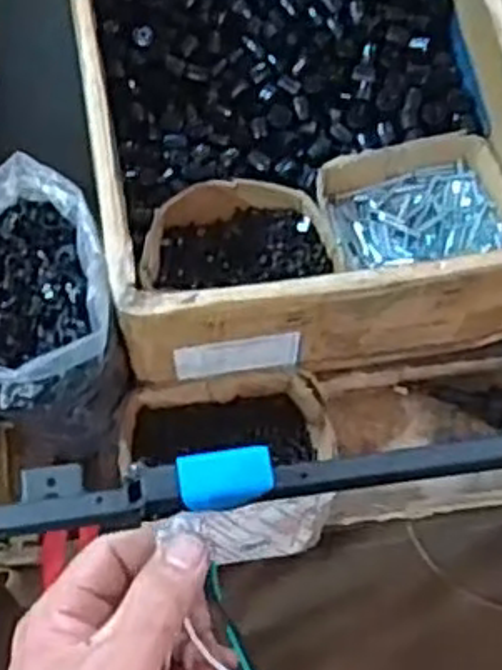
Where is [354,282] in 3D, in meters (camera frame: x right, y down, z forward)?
(0.074, -0.039, 0.705)

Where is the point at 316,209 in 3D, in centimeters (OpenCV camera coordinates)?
(5.4, -10.8, 82.5)

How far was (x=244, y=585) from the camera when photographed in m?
1.460

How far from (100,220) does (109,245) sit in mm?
22

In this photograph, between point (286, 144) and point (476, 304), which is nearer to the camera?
point (476, 304)

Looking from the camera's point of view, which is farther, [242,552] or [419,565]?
[419,565]

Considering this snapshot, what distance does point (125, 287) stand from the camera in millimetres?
692

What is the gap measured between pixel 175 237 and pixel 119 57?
205 mm

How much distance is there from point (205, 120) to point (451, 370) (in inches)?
12.93

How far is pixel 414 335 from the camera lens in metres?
0.822

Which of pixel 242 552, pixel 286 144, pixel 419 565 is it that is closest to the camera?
pixel 242 552

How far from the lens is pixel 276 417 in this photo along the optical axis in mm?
844

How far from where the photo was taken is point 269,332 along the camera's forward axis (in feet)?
2.463

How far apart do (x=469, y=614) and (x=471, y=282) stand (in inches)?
33.12

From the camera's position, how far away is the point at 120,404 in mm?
826

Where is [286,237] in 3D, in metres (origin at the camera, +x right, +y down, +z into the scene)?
(0.030, -0.086, 0.847)

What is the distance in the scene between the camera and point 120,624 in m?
0.416

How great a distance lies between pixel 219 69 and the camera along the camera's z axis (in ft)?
3.071

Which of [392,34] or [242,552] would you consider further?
[392,34]

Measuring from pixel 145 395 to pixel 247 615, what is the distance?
2.376 feet

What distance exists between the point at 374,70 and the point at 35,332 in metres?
0.417

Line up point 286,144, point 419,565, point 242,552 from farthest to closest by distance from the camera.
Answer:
point 419,565, point 286,144, point 242,552

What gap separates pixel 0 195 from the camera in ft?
2.410
